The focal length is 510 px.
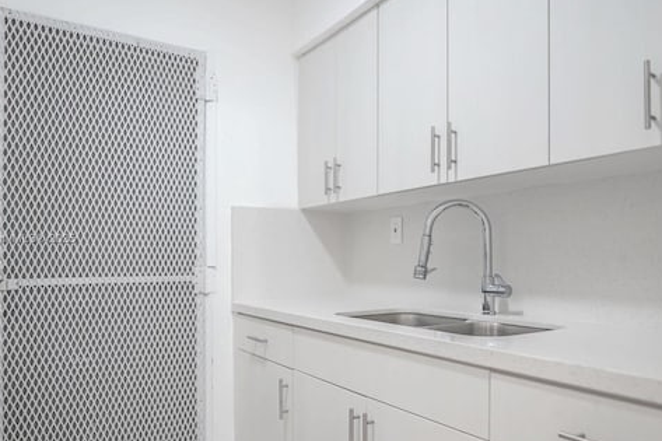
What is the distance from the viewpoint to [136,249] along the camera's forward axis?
217 centimetres

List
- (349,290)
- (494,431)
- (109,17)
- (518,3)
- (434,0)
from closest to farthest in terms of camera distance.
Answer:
(494,431) < (518,3) < (434,0) < (109,17) < (349,290)

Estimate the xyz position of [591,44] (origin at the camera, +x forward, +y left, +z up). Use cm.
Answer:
(127, -65, 44)

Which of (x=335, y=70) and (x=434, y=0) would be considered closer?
(x=434, y=0)

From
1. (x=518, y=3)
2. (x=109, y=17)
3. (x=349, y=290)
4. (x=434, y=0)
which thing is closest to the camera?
(x=518, y=3)

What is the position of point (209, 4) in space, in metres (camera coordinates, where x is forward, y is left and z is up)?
(2.43, 0.56, 1.00)

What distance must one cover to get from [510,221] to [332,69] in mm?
1069

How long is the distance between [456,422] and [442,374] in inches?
4.5

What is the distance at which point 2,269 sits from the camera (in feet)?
6.25

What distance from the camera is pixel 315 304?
7.25 feet

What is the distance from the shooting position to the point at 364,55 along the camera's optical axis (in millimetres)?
2114

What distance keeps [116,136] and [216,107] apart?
1.55 ft

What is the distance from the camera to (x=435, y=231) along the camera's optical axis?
2.13 metres

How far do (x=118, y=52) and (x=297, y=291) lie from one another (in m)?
1.33

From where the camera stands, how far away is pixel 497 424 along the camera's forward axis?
110cm

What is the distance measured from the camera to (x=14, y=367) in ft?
6.25

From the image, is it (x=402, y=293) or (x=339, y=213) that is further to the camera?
(x=339, y=213)

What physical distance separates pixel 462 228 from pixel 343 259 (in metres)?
0.84

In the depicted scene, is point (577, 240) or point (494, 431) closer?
point (494, 431)

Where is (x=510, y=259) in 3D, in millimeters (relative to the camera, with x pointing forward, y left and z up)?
(1817, -647, -142)

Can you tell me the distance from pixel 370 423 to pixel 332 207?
124 cm

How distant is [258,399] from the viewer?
2122 mm

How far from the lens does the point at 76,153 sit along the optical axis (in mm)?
2065
